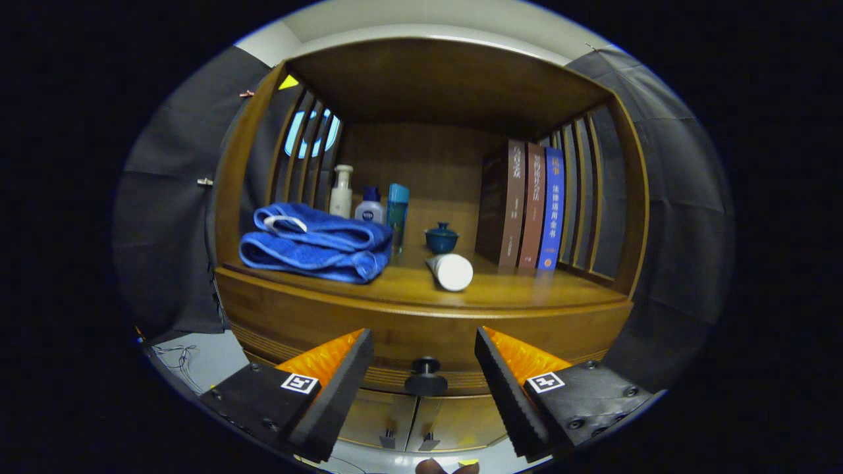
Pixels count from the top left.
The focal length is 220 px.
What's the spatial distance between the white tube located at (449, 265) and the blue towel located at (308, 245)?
approximately 15.1 cm

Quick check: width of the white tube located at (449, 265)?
approximately 3.8 cm

